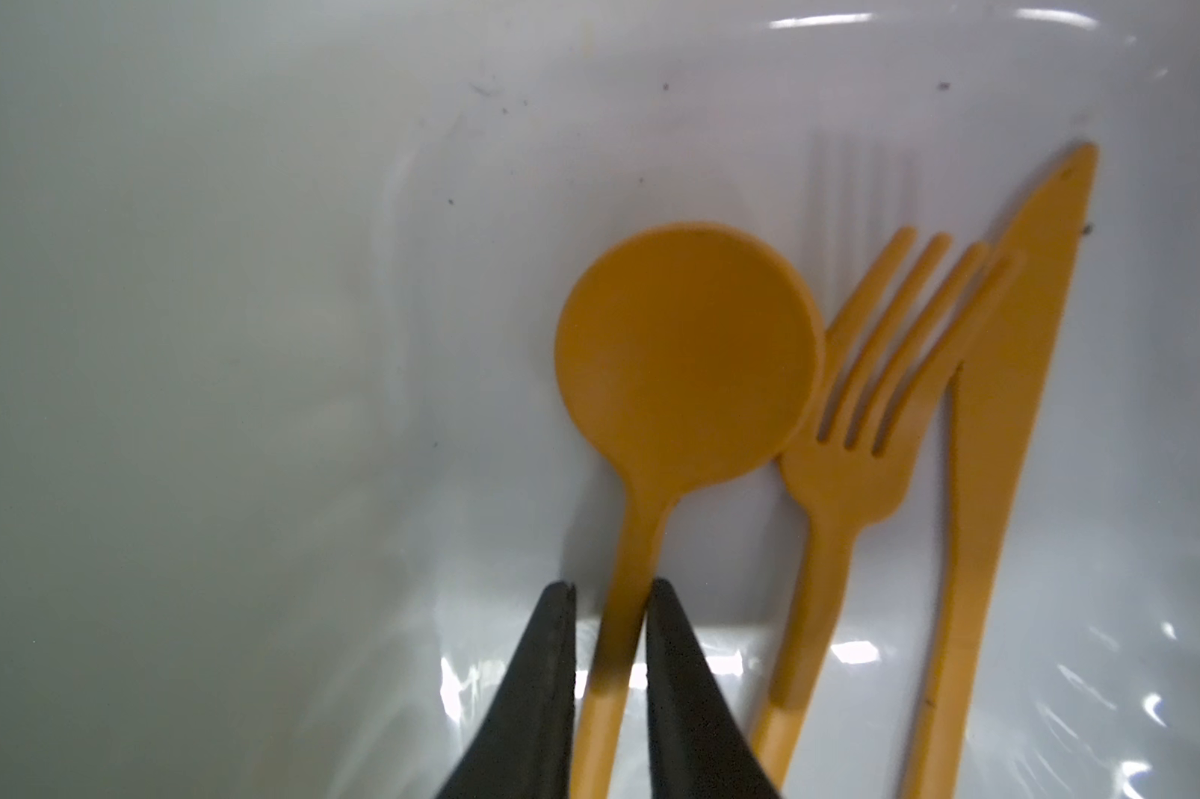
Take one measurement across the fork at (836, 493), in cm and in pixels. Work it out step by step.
True span ≈ 2.0 cm
Endpoints: (780, 468), (887, 517)
Span in the image = √((887 - 780)² + (517 - 468)²) = 118 px
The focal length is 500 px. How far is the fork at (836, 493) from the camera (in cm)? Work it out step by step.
Distance = focal length · true span / span in the image = 500 · 2.0 / 118 = 8.5 cm
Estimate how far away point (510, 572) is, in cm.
9.9
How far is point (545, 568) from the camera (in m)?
0.099
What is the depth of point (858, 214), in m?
0.083
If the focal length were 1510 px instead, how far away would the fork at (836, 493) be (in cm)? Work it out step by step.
Distance = focal length · true span / span in the image = 1510 · 2.0 / 118 = 25.6 cm
